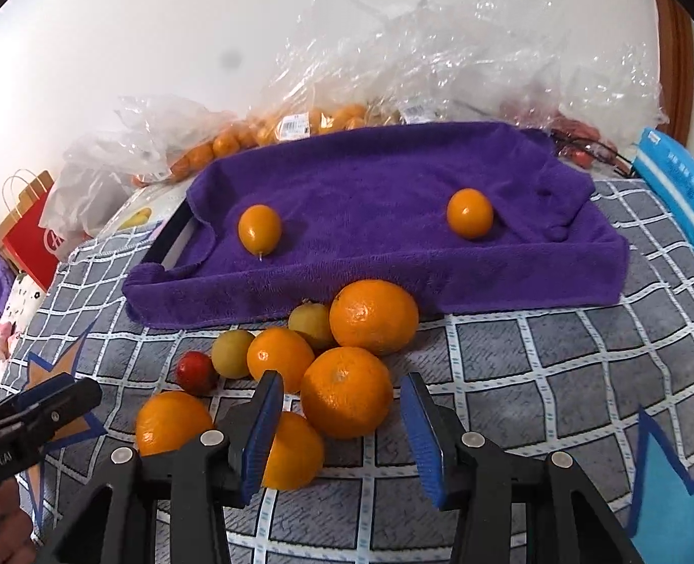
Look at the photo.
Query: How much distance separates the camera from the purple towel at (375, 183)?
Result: 10.5 inches.
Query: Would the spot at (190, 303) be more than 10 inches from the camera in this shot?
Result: Nope.
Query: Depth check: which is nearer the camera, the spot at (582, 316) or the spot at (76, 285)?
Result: The spot at (582, 316).
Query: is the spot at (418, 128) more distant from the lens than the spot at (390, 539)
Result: Yep.
